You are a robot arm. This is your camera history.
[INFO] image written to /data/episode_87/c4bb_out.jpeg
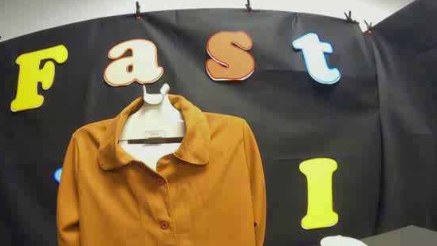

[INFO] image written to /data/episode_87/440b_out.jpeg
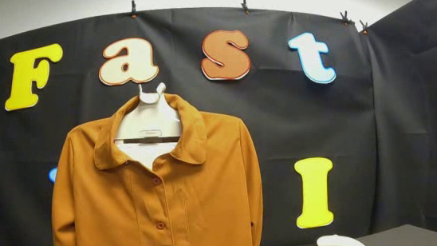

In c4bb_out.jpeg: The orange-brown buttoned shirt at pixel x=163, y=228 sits 17.8 in from the camera.
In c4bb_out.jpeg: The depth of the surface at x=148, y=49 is 41.3 in.
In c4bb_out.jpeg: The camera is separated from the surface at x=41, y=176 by 36.0 in.
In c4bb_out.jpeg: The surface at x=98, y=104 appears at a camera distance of 39.0 in.
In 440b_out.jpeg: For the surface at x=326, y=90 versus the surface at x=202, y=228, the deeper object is the surface at x=326, y=90.
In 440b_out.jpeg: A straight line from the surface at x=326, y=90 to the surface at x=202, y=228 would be 36.4 in long.
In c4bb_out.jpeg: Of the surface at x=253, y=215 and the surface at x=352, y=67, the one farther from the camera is the surface at x=352, y=67.
